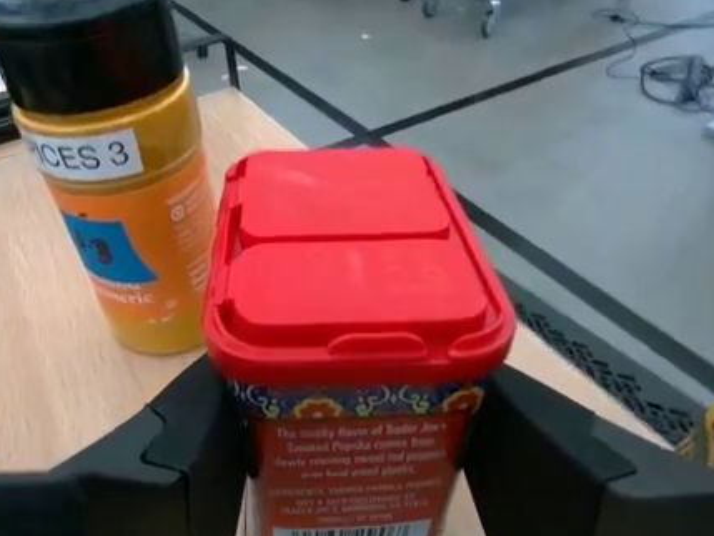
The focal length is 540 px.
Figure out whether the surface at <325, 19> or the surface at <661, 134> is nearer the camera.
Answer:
surface at <661, 134>
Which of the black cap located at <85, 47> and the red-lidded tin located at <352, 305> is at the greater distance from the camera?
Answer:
black cap
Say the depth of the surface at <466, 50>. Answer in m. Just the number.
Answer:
2.62
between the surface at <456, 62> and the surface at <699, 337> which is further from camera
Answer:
surface at <456, 62>
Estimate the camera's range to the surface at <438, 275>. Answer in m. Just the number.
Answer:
0.08
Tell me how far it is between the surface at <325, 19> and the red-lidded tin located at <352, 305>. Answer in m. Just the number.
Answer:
3.23
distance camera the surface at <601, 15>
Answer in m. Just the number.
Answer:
2.90
